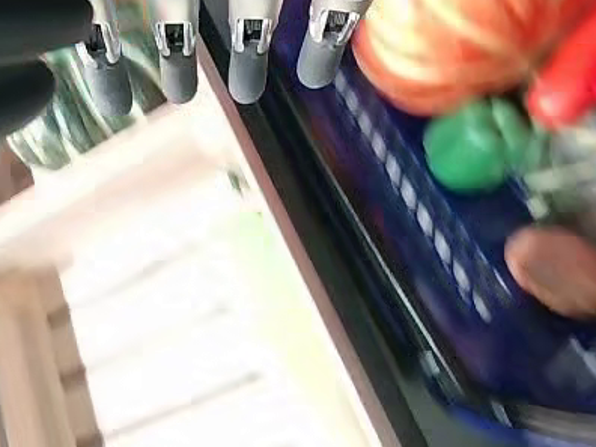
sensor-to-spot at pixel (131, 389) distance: 20.8 inches
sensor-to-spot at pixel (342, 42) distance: 6.3 inches
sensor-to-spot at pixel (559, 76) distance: 16.7 inches
